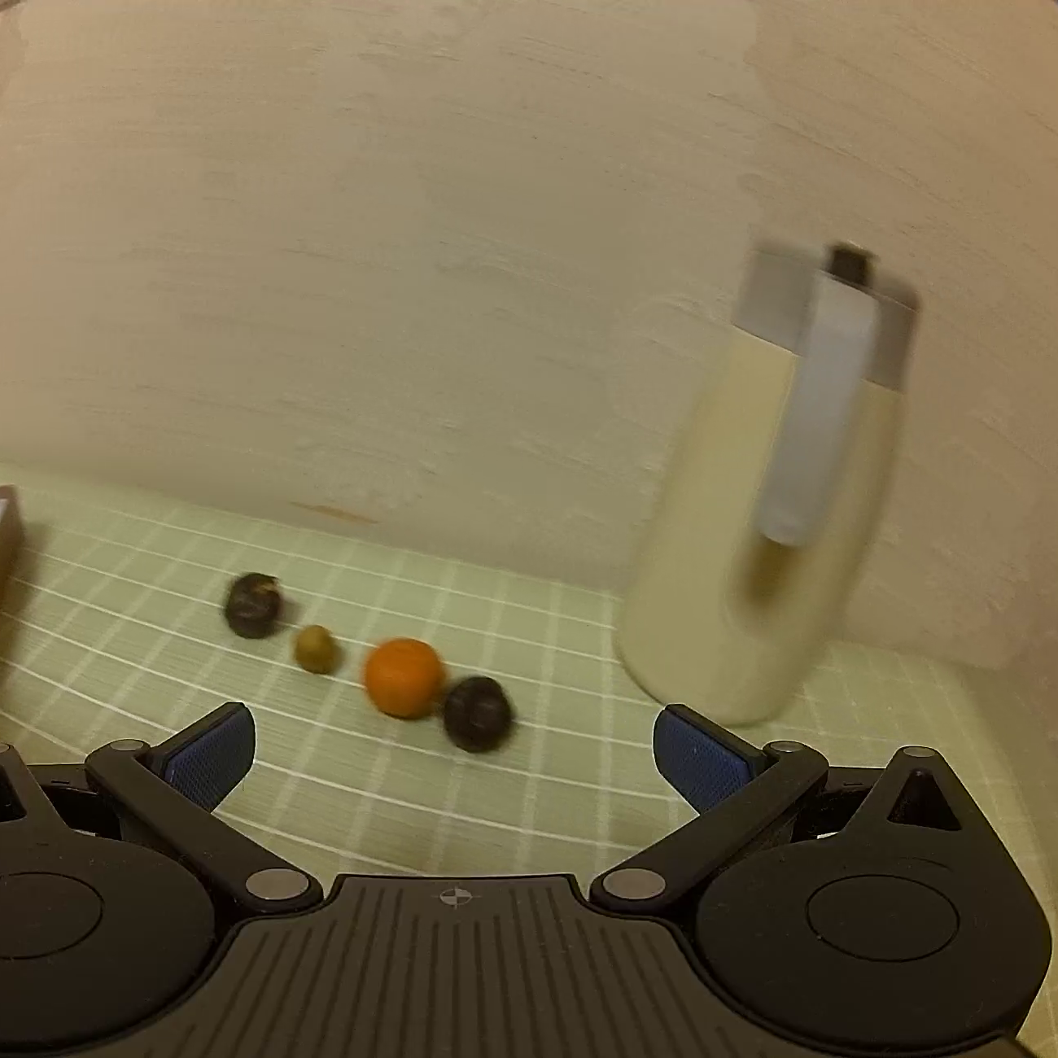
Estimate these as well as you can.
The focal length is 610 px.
Input: Suppose the orange fruit at (404, 670) and the tall cream thermos jug trade spots. Would the orange fruit at (404, 670) then be the one farther left in the image?
Options: yes | no
Output: no
Input: A box must be placed so both the small greenish-brown fruit at (314, 648) and the tall cream thermos jug are to its right in the image. Which one should it sit just beside, the tall cream thermos jug or the small greenish-brown fruit at (314, 648)?
Options: the tall cream thermos jug | the small greenish-brown fruit
Output: the small greenish-brown fruit
Input: Because of the small greenish-brown fruit at (314, 648), which side of the frame is the safe lane, right or left?
Options: left | right
Output: right
Input: If the camera faces along -z, as in OpenGL, which would have the larger z coordinate, the tall cream thermos jug or the small greenish-brown fruit at (314, 648)?
Options: the small greenish-brown fruit | the tall cream thermos jug
Output: the tall cream thermos jug
Input: Under the rule 'ignore the small greenish-brown fruit at (314, 648) unless it is the nearer of it and the tall cream thermos jug to the lens', is the small greenish-brown fruit at (314, 648) ignored?
Options: no | yes
Output: yes
